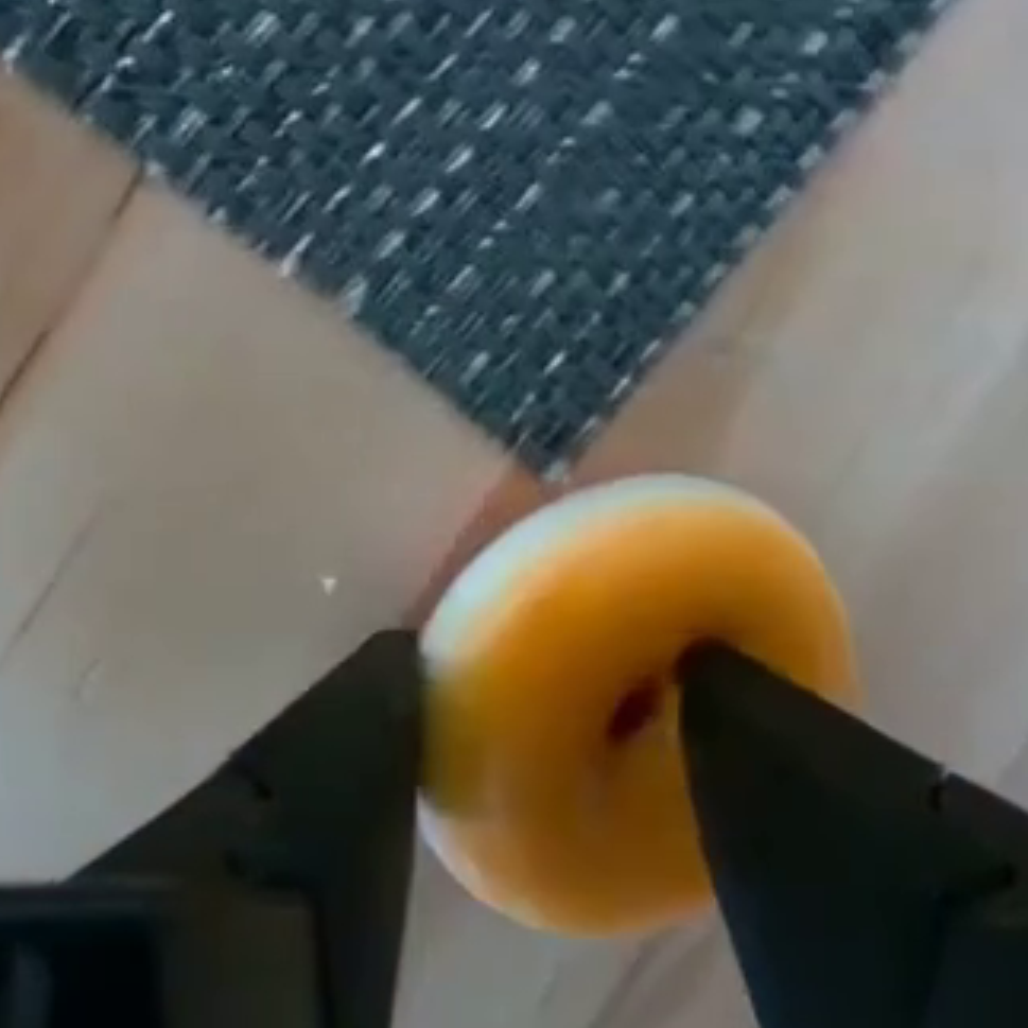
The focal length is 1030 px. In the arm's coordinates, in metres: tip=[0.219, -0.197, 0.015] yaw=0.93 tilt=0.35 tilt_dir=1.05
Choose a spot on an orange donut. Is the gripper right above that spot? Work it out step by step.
Orange donut: at (628, 695)
Going straight down, the gripper lands at: (565, 683)
Error right in the picture ≈ 0.005 m
Error up in the picture ≈ 0.000 m
Picture right, in the arm's axes = (cos(yaw), sin(yaw)) = (cos(0.93), sin(0.93)) = (0.598, 0.802)
Picture up, in the arm's axes = (-sin(yaw), cos(yaw)) = (-0.802, 0.598)
Move = error right * picture right + error up * picture up = 0.005 * (0.598, 0.802) + 0.000 * (-0.802, 0.598) = (0.003, 0.004) m
Target = tip + move = (0.219, -0.197) + (0.003, 0.004) = (0.222, -0.193) m
Length of the move = sqrt(0.003^2 + 0.004^2) = 0.005 m
Lined up (within 0.02 m)? 0.005 < 0.02, so yes
